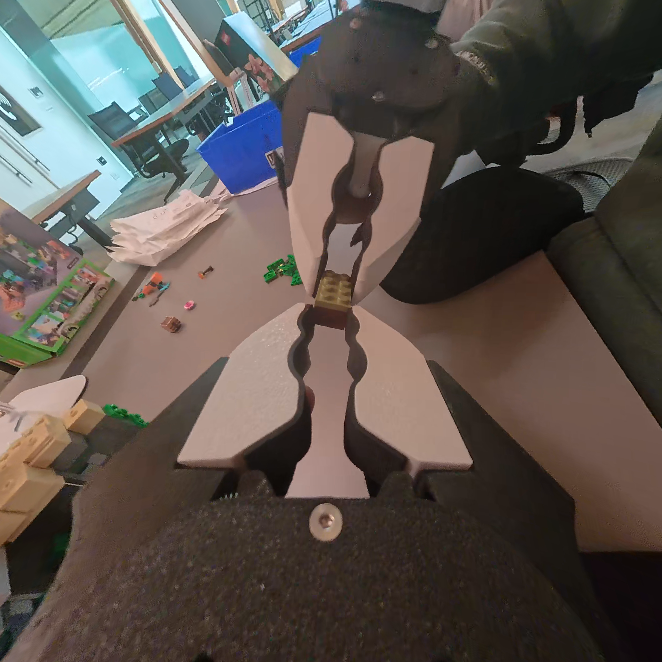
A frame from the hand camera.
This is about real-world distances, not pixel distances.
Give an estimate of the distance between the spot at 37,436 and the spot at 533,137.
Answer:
115.5cm
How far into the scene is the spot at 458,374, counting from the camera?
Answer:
19.6cm
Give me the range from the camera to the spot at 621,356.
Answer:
16.4cm
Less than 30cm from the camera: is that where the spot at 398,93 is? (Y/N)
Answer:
Y
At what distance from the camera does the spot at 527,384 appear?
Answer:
17.6cm
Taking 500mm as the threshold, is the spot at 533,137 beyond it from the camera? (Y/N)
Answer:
Y
